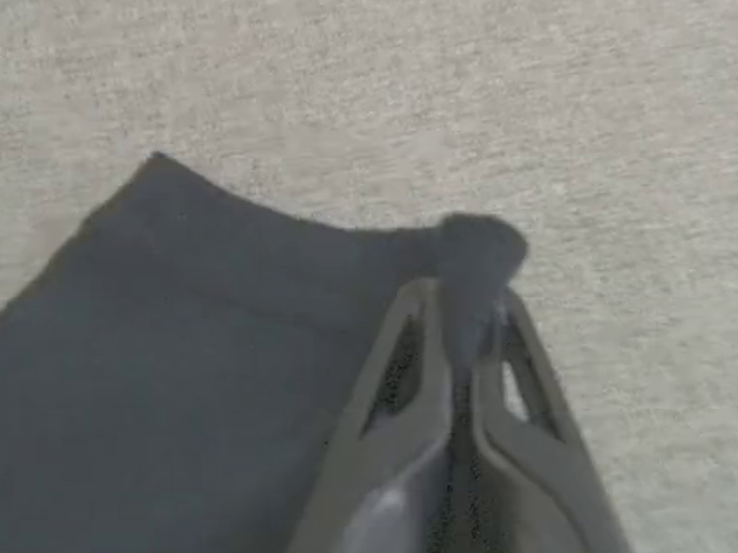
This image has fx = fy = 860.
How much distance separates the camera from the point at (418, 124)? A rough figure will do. It's about 6in away.
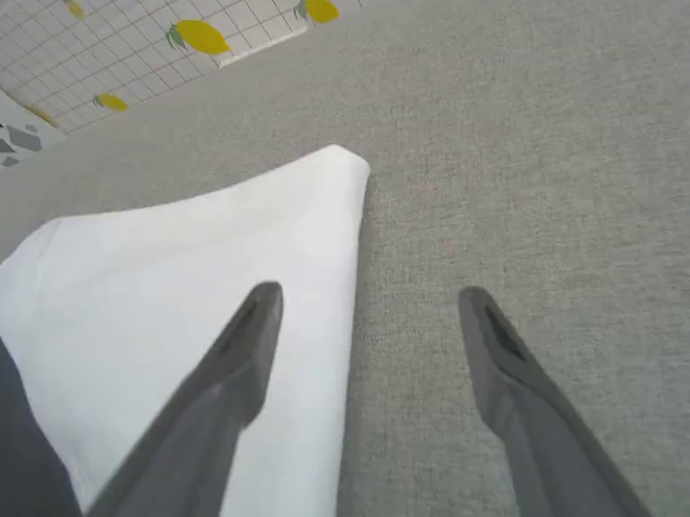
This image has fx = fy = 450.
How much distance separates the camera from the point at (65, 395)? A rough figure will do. It's about 9in away.
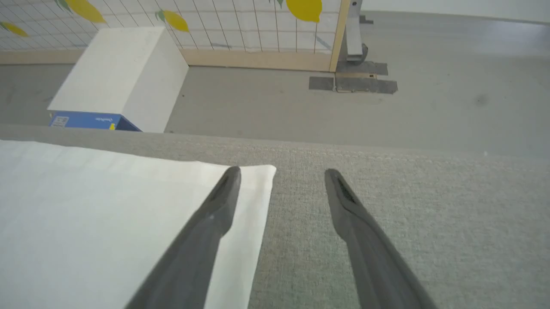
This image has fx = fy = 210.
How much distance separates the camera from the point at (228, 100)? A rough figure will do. It's about 26in away.
